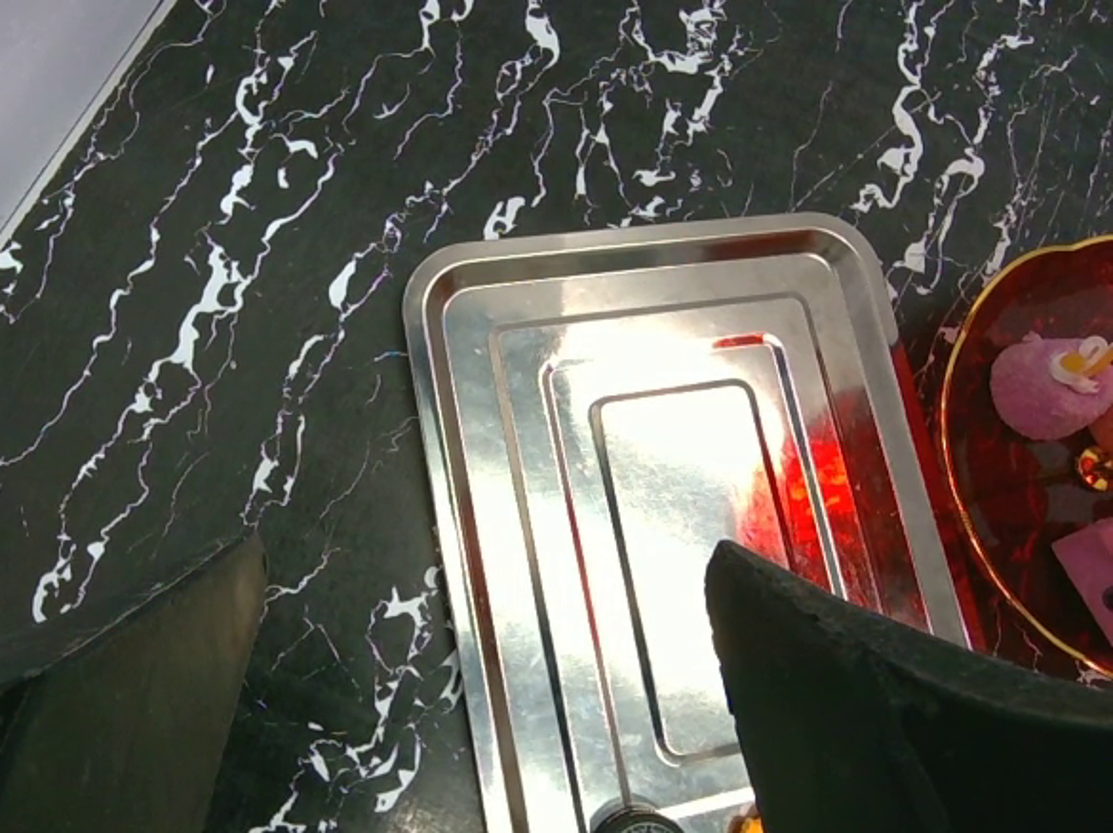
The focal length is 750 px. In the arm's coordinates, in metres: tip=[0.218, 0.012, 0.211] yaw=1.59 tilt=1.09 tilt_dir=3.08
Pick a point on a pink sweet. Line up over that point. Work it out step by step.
Pink sweet: at (1034, 404)
Going straight down, the gripper lands at: (422, 595)
Offset right in the image: about 0.310 m
Offset up in the image: about 0.099 m
Image right, in the arm's axes = (cos(yaw), sin(yaw)) = (cos(1.59), sin(1.59)) = (-0.019, 1.000)
Image up, in the arm's axes = (-sin(yaw), cos(yaw)) = (-1.000, -0.019)
Move = offset right * image right + offset up * image up = 0.310 * (-0.019, 1.000) + 0.099 * (-1.000, -0.019) = (-0.105, 0.308) m
Target = tip + move = (0.218, 0.012) + (-0.105, 0.308) = (0.113, 0.320) m
Length of the move = sqrt((-0.105)^2 + 0.308^2) = 0.325 m
Lined up to begin with (within 0.02 m)? 0.325 >= 0.02, so no
